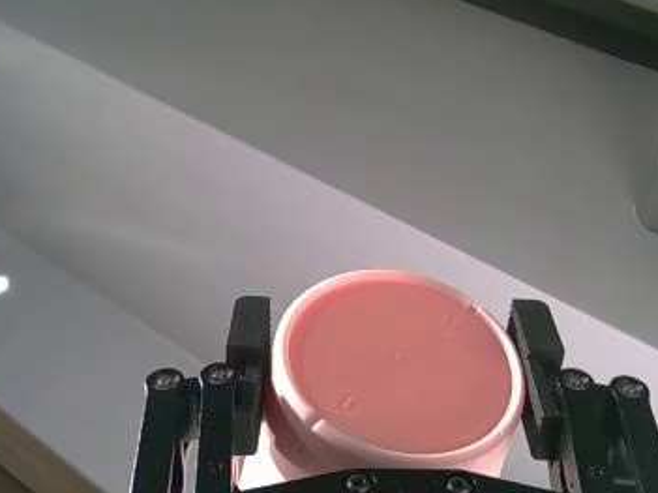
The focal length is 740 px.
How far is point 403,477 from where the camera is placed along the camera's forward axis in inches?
4.72

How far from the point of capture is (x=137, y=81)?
0.79 m

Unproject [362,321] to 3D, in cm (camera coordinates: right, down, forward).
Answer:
(0.7, 1.6, 16.3)

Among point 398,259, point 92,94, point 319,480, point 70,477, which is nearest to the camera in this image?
point 319,480

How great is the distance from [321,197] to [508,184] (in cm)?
17.7

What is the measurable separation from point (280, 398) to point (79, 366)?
1.07 m

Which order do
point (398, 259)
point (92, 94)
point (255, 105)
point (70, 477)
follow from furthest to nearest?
point (70, 477) → point (92, 94) → point (255, 105) → point (398, 259)

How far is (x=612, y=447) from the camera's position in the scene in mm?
142

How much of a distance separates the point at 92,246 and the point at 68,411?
0.815 ft

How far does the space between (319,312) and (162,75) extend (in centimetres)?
69.2

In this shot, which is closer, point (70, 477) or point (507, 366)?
point (507, 366)

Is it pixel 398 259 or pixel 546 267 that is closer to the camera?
pixel 546 267

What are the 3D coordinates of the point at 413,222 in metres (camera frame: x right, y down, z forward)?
(0.075, -0.022, 0.658)

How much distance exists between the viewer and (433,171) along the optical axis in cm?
70.4

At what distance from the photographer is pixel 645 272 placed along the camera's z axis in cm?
62.3

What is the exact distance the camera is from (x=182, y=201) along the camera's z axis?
0.86 m

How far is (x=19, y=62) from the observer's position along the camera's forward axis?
0.89 metres

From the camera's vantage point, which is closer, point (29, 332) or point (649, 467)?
point (649, 467)

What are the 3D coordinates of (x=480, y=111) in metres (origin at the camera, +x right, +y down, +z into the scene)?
(0.158, -0.141, 0.767)

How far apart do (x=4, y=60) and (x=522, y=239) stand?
0.67 meters

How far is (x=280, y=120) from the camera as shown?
29.55 inches

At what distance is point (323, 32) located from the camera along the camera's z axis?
2.829ft

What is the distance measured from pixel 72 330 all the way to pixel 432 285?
3.598 ft
